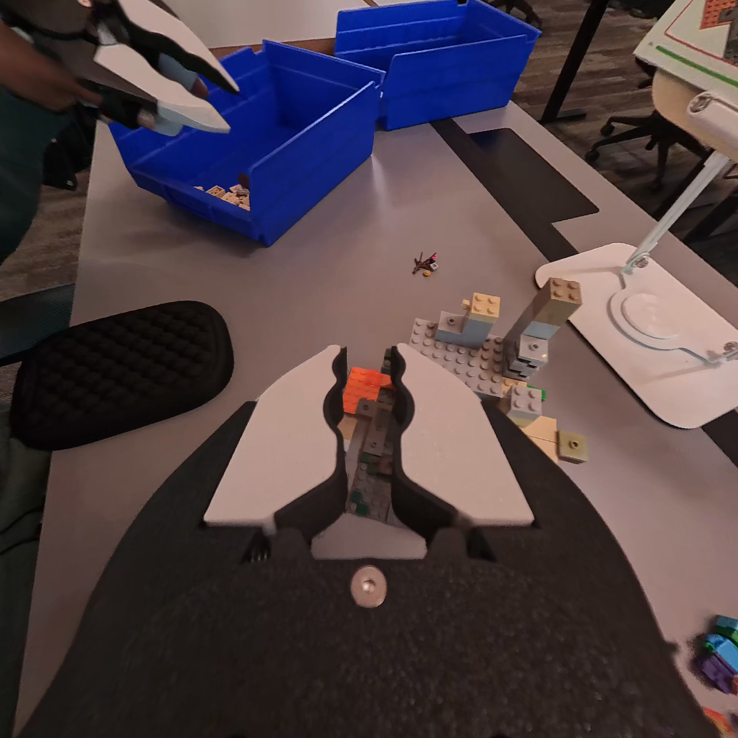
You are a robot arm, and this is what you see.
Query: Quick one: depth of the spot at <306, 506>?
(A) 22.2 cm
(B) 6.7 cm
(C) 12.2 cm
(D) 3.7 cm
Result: (B) 6.7 cm
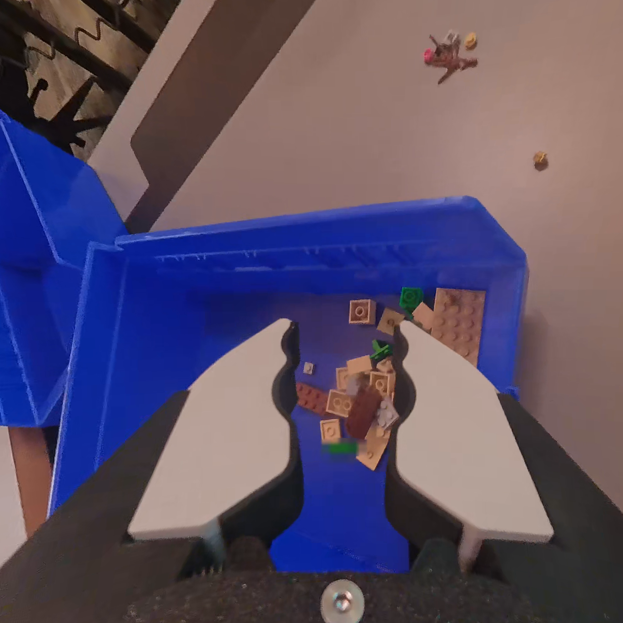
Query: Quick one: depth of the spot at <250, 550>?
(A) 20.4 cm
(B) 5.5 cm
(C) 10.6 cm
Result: (B) 5.5 cm
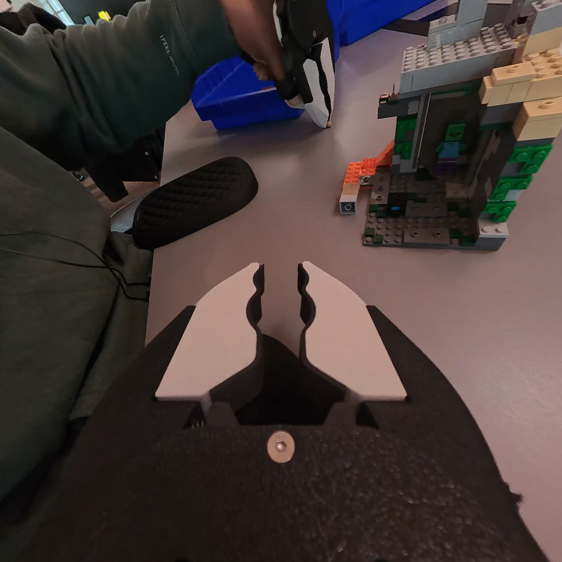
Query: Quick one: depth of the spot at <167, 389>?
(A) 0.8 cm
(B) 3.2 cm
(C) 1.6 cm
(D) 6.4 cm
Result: (D) 6.4 cm
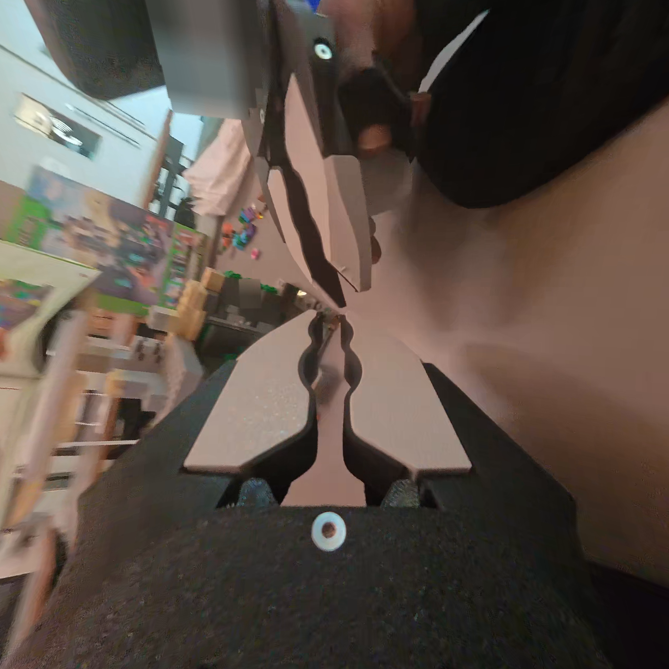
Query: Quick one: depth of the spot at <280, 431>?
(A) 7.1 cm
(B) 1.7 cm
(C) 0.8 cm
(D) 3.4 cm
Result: (A) 7.1 cm
